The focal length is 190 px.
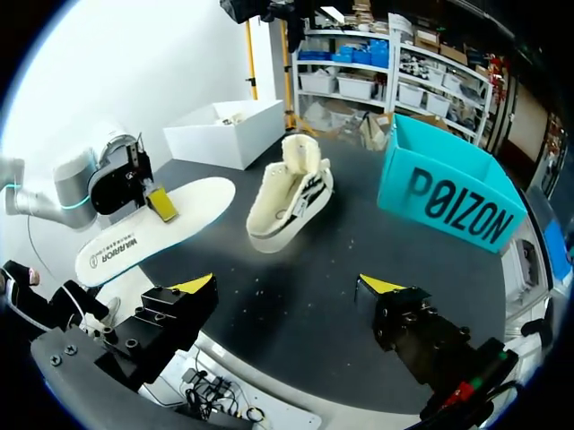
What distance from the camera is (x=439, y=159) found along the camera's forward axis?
447mm

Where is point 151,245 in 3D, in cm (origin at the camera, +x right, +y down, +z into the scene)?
(-14.3, 3.5, 16.0)

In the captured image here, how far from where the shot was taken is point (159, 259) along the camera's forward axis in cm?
33.2

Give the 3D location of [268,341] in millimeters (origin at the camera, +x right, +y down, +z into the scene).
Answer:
(-26, 187, 226)

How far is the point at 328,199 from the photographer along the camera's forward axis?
426mm

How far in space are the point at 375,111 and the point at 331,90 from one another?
59.8cm

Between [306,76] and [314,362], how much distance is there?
2.484 m

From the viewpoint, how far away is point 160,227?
0.178m

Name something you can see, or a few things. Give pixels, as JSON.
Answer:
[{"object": "shoe", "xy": [289, 192]}]

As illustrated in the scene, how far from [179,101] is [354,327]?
1850mm

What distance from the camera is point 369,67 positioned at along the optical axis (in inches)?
57.61

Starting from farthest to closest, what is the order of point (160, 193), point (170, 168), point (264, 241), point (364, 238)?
point (170, 168)
point (364, 238)
point (264, 241)
point (160, 193)

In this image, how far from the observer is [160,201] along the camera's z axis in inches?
7.26

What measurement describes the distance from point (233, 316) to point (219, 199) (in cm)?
18.1

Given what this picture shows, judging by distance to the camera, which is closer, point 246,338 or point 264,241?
point 246,338

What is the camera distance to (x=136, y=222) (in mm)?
172

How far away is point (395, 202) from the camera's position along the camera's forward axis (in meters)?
0.363

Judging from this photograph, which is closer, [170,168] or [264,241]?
[264,241]
